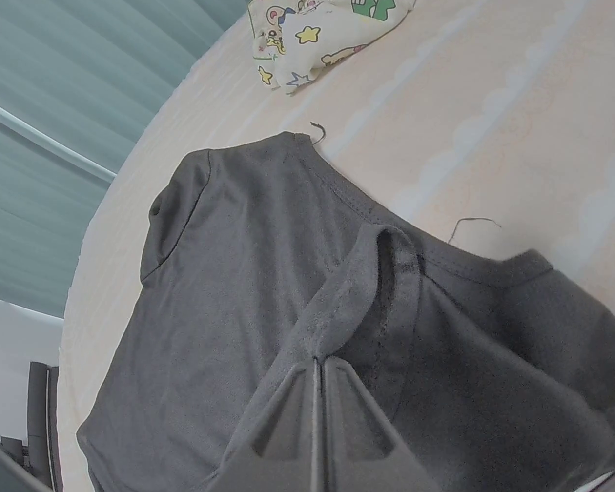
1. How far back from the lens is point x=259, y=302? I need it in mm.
About 160 mm
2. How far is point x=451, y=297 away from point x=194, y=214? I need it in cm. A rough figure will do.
About 25 cm
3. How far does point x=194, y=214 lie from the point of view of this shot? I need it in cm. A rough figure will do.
About 25 cm
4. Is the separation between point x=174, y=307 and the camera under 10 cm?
No
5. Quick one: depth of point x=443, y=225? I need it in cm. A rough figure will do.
About 11 cm
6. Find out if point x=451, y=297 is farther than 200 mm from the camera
No
